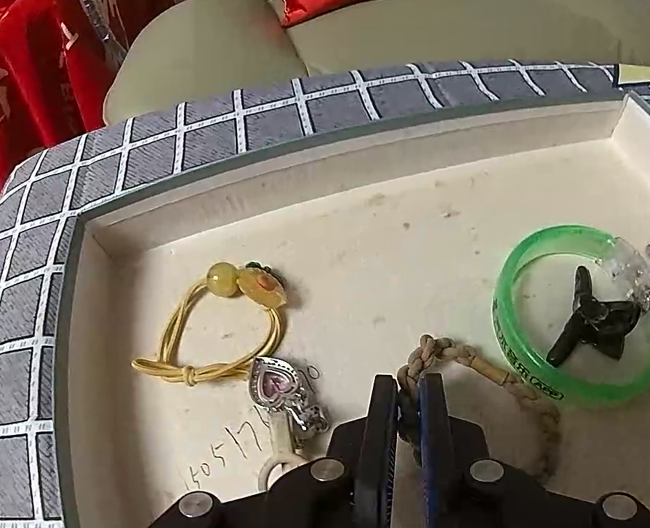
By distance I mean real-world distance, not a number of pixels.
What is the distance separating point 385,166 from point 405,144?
0.014m

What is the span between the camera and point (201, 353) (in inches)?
6.06

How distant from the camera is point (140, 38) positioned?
51.5 cm

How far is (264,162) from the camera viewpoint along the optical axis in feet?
0.567

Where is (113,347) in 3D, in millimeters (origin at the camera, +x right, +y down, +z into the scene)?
(-88, 32, 157)

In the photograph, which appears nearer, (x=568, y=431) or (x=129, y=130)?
(x=568, y=431)

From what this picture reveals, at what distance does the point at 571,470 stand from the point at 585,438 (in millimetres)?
13

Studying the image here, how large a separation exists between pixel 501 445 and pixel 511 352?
1.24 inches

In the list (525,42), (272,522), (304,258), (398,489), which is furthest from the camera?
(525,42)

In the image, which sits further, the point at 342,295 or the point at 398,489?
the point at 342,295

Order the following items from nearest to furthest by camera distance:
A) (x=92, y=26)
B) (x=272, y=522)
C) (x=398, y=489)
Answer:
(x=272, y=522)
(x=398, y=489)
(x=92, y=26)

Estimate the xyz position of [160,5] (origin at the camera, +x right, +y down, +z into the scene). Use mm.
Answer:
(-529, -753, 1033)

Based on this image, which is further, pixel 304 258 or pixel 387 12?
pixel 387 12

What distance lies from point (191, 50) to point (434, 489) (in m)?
0.532

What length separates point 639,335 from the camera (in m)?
0.131

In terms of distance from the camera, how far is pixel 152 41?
0.499 m

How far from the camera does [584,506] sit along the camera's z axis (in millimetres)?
60

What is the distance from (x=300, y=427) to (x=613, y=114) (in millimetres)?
223

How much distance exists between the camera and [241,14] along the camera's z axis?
0.551 m

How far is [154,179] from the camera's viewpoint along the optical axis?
0.230 m

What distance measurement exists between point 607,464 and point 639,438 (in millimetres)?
17

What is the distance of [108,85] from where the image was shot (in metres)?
0.569

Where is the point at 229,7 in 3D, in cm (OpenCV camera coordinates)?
(-16.6, -39.2, 56.7)
